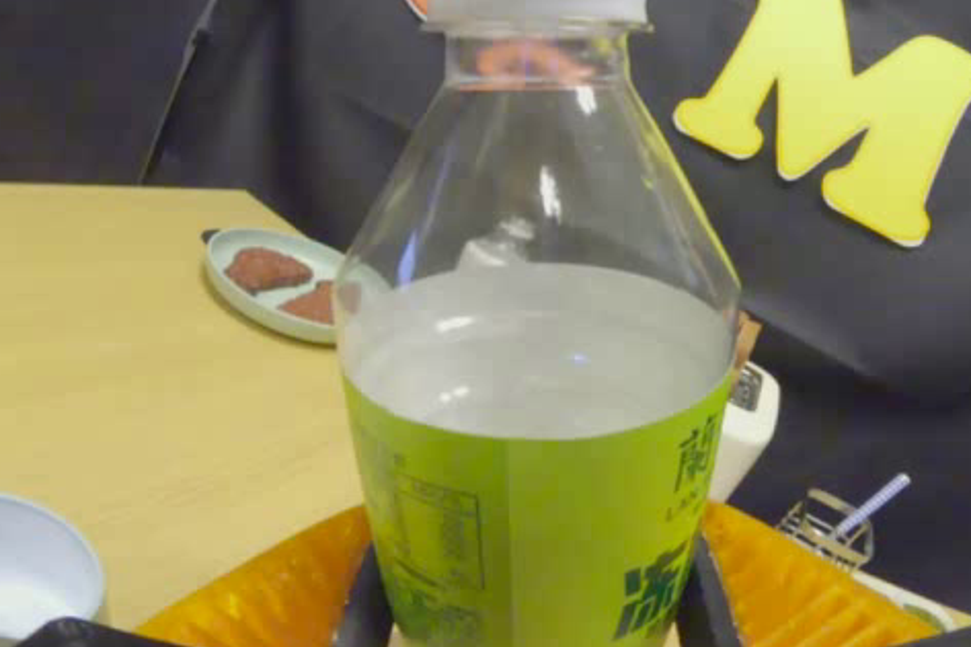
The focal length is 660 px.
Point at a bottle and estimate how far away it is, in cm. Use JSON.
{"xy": [538, 296], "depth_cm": 8.4}
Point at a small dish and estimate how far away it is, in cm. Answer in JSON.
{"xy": [228, 241], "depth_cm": 65.9}
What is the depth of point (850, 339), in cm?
67.9
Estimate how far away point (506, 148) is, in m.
0.089
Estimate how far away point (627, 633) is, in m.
0.098
